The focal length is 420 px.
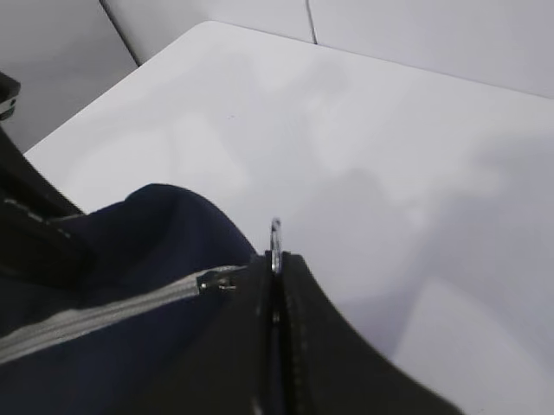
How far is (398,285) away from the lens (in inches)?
13.82

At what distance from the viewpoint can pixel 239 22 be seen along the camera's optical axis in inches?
29.37

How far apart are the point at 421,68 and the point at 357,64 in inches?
3.41

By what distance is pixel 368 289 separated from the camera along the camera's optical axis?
0.356 meters

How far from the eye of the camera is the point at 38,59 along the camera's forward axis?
3.345 feet

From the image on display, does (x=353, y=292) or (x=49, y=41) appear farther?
(x=49, y=41)

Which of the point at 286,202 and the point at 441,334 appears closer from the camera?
the point at 441,334

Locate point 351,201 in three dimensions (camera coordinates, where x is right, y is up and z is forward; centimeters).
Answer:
(7.3, -0.9, 42.4)

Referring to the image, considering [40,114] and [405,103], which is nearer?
[405,103]

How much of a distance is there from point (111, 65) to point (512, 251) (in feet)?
3.695

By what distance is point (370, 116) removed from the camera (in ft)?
1.636

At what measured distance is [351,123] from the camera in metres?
0.501

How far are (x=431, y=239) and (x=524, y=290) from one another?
0.079m

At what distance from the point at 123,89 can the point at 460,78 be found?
1.712 ft

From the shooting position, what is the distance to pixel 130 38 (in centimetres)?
116.8

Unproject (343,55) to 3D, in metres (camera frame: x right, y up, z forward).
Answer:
(0.090, 0.191, 0.598)

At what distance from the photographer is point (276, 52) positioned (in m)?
0.657

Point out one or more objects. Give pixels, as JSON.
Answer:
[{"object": "grey zipper", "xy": [106, 309]}]
